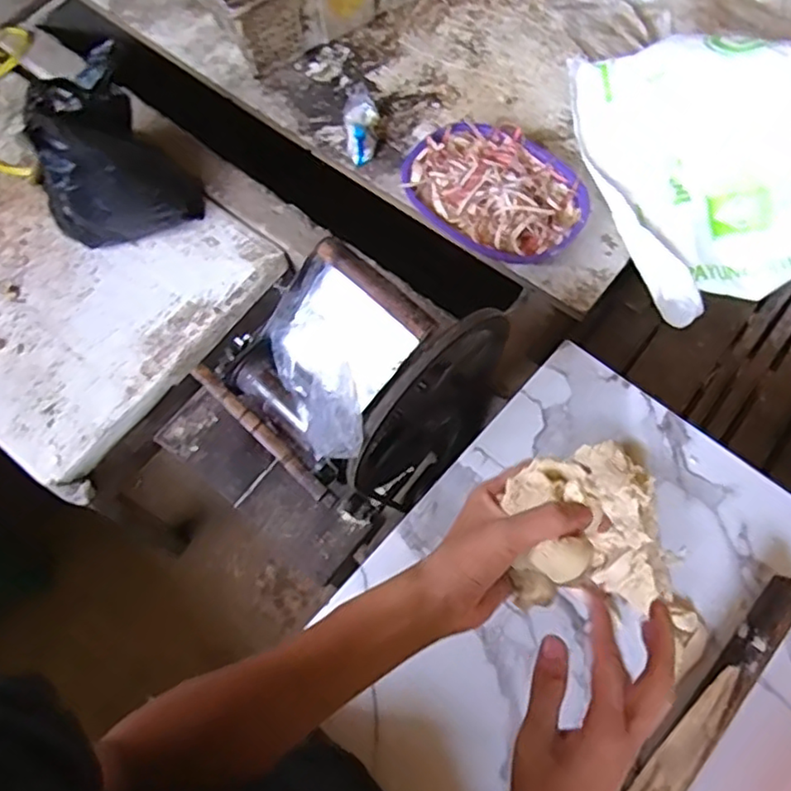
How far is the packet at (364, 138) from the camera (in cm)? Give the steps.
Opposite edges: (361, 102), (361, 166)
Real size: about 11.6 cm
Apparent size = 166 - 102 = 64 px
Focal length: about 650 px
Distance = focal length * real size / apparent size = 650 * 11.6 / 64 = 117.8 cm
